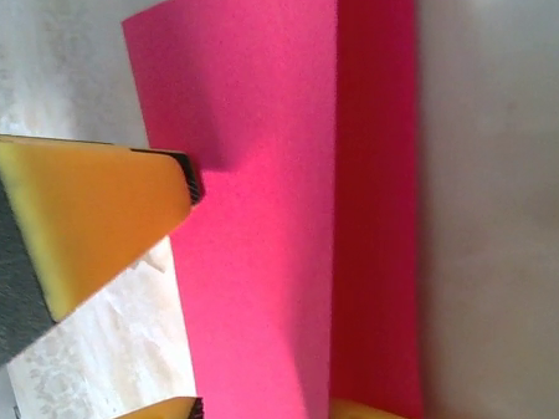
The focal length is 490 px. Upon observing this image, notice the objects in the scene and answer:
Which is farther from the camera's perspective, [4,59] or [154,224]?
[4,59]

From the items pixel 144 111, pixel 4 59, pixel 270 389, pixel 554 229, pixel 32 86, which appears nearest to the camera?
pixel 554 229

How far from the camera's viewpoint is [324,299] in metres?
0.10

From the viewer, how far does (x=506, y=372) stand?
77 mm

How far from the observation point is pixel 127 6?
0.469ft

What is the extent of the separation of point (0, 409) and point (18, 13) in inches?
24.55

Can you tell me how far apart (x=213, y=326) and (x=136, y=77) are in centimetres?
7.7

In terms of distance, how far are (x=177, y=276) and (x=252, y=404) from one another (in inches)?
1.82

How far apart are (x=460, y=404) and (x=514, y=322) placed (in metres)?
0.02

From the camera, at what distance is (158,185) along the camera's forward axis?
10.5 cm

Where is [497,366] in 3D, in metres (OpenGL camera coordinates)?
(0.035, -0.025, -0.078)

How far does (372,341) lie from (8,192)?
73 mm

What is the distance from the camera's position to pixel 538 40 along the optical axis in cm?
6.4

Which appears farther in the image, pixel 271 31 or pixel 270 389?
pixel 270 389

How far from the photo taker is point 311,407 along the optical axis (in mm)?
103

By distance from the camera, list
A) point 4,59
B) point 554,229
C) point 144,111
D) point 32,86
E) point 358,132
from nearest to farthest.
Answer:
point 554,229 < point 358,132 < point 144,111 < point 32,86 < point 4,59

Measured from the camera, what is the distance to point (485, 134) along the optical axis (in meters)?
0.07

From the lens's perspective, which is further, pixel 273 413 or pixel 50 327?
pixel 273 413

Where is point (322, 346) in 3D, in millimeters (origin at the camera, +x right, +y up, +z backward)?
(9, -29, -103)

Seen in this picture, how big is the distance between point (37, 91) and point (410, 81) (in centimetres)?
20.7

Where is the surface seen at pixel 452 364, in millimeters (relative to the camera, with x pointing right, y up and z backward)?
(30, -27, -84)

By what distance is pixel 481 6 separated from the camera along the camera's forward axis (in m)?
0.07

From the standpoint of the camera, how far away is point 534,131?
67 mm
